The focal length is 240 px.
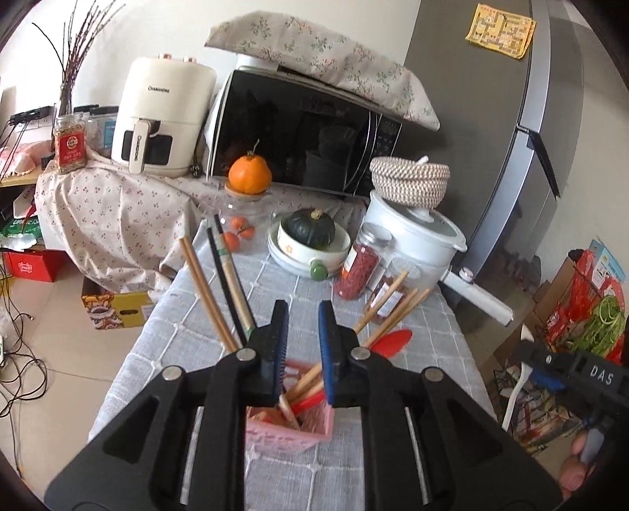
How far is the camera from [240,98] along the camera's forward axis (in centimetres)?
40.6

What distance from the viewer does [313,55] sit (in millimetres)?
377

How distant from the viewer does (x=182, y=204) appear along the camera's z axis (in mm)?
484

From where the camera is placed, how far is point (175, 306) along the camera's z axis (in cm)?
32.3

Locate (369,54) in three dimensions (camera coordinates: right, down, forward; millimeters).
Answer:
(149, -434, 402)

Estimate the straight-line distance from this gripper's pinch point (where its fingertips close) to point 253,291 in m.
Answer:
0.29

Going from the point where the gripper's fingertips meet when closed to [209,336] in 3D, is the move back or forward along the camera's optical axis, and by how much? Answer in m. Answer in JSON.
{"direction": "forward", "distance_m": 0.173}

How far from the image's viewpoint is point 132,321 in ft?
1.77

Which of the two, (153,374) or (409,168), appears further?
(409,168)

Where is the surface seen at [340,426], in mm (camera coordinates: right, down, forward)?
(46, 224, 239)

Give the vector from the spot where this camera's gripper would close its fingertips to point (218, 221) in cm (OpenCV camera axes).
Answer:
(-6.2, -5.3, 3.9)

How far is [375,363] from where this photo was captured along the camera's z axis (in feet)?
0.23

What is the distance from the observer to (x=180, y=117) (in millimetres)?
436

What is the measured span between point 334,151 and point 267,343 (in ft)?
1.80

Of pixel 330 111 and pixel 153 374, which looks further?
pixel 330 111

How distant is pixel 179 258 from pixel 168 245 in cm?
4.3

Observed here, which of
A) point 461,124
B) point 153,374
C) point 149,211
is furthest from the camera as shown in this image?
point 461,124

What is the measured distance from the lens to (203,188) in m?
0.52

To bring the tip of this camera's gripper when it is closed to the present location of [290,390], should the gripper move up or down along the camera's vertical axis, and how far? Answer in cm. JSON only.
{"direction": "down", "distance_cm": 9.1}

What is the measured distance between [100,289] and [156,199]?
11.63 inches

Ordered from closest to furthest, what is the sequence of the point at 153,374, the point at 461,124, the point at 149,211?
the point at 153,374 < the point at 149,211 < the point at 461,124

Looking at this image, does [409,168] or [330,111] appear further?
[330,111]

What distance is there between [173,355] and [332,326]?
0.27 m

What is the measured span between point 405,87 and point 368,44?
40.8 cm

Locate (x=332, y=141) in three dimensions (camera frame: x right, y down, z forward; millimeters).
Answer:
(69, -252, 535)

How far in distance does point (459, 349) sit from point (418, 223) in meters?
0.28

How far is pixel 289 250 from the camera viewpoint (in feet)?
1.48
